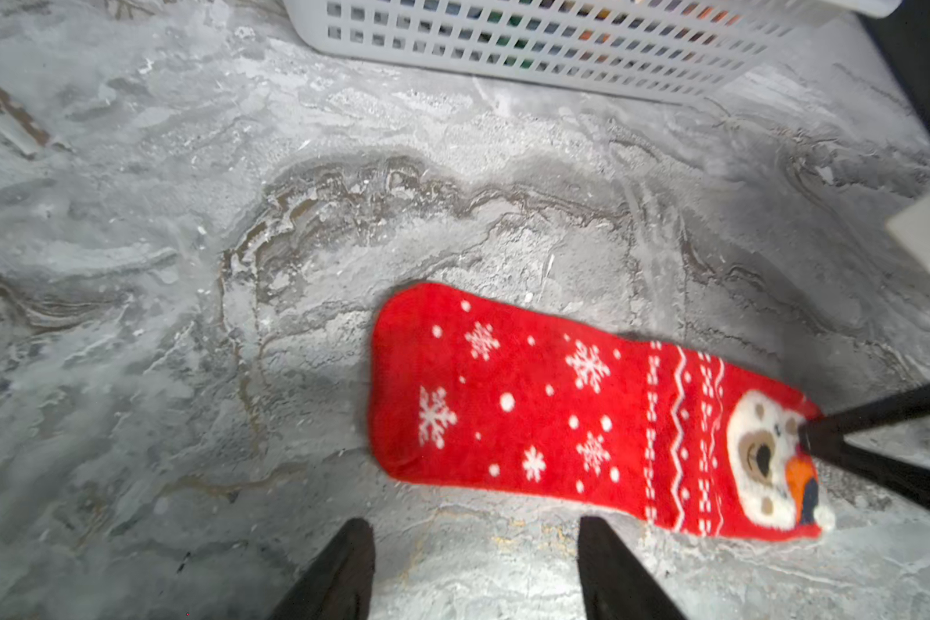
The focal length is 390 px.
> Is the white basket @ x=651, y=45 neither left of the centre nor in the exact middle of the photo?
yes
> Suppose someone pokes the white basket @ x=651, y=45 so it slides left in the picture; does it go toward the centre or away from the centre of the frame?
toward the centre
